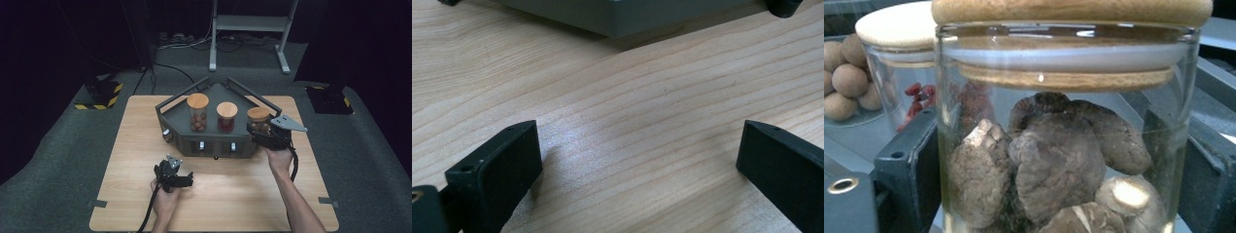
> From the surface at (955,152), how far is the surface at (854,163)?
Around 0.117 meters.
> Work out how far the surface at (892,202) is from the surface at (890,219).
Around 0.004 meters.
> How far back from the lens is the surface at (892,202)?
Around 0.069 meters.
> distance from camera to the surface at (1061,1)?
Around 0.049 meters.
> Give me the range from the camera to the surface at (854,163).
Around 0.153 meters.
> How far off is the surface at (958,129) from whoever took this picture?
Around 0.064 meters.
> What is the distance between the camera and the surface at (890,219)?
Around 0.069 meters.
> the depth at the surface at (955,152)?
Around 0.066 meters.
